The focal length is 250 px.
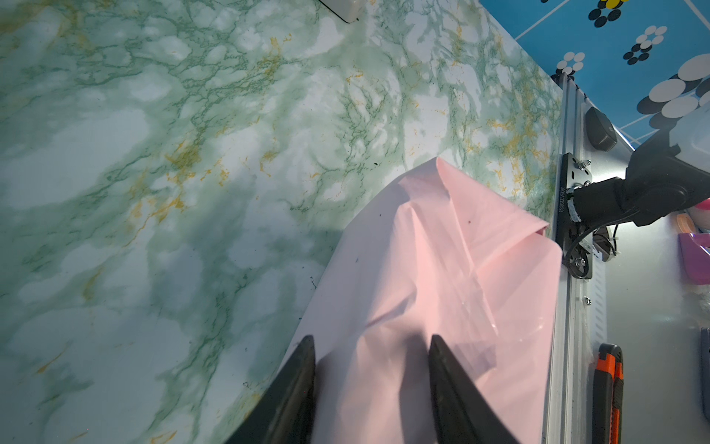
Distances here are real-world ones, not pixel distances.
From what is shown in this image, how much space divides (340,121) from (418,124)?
0.105m

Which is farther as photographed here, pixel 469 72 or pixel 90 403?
pixel 469 72

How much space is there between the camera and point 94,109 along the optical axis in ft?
0.576

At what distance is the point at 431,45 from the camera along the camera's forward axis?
363mm

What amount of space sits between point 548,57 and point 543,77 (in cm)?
8.1

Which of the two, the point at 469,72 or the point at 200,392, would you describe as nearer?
the point at 200,392

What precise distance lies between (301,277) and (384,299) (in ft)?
0.438

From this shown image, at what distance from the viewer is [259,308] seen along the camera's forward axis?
0.189 meters

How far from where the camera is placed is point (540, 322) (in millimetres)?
115

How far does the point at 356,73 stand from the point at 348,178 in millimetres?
124

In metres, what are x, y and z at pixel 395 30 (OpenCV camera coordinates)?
(0.039, -0.225, 0.337)

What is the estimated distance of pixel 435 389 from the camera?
3.16 inches

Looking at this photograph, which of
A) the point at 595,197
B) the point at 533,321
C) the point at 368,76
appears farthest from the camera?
the point at 595,197

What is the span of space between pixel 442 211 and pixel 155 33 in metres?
0.267

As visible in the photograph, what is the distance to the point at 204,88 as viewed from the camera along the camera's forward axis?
8.33 inches

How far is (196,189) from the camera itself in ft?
0.623

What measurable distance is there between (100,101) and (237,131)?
8.9 cm

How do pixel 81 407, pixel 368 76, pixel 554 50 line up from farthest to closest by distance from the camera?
pixel 554 50, pixel 368 76, pixel 81 407

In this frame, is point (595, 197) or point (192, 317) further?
point (595, 197)

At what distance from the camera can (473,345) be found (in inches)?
3.91

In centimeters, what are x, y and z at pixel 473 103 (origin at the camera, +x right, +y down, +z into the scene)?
(15.8, -14.5, 37.1)

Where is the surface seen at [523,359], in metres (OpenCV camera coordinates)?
(0.067, 0.061, 0.106)

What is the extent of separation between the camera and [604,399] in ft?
0.973
